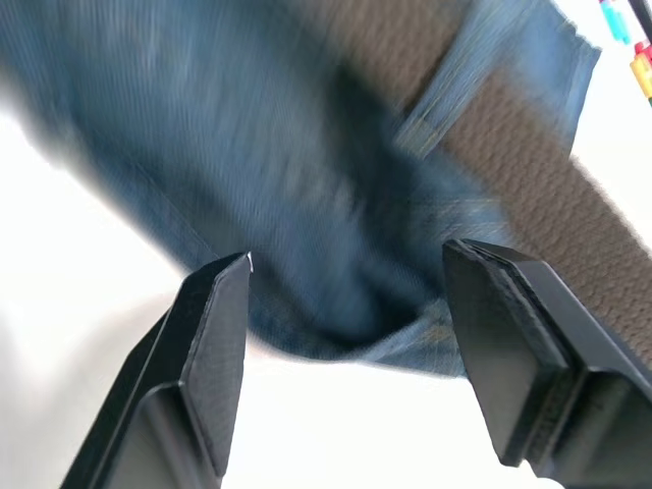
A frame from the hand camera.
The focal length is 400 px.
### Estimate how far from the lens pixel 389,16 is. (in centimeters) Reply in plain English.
The depth is 10.9cm.

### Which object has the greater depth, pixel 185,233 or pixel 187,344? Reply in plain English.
Pixel 185,233 sits farther back.

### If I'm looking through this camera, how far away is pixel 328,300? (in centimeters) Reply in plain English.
Roughly 13.3cm from the viewpoint.

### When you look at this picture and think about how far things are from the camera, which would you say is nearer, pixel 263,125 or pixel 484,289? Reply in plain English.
Pixel 484,289 is nearer.

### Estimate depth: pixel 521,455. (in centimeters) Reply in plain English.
6.9cm or so.

